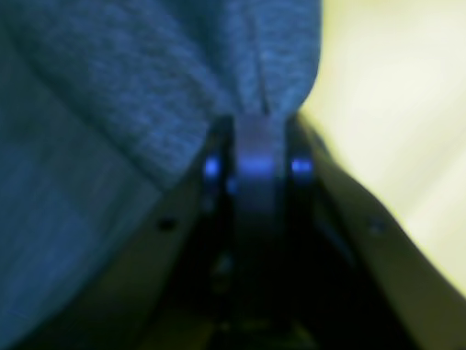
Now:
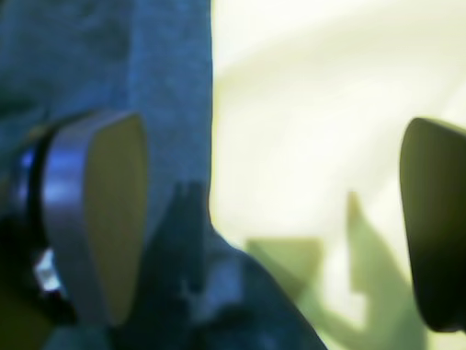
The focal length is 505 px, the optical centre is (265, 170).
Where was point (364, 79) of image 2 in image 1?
[456, 45]
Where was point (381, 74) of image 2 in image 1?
out of view
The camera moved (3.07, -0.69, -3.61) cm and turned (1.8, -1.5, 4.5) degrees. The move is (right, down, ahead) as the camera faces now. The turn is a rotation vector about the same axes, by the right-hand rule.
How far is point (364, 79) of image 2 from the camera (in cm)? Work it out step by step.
Same point in image 1: (456, 45)
Lens distortion: small
Without the rotation = (456, 45) rotated by (-1.8, 1.5, -4.5) degrees = (460, 45)
Disparity in x = 460 − 364 = 96 px
Pixels from centre = 460 − 265 = 195 px
Depth = (focal length × move right − pixels from centre × move ahead) / disparity = (505 × 3.07 − 195 × (-3.61)) / 96 = (1550.35 − (-703.95)) / 96 = 2254.3 / 96 = 23.5 cm
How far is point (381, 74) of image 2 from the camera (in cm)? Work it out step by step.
Same point in image 1: out of view, so can't triangulate
Depth ≈ 23.6 cm
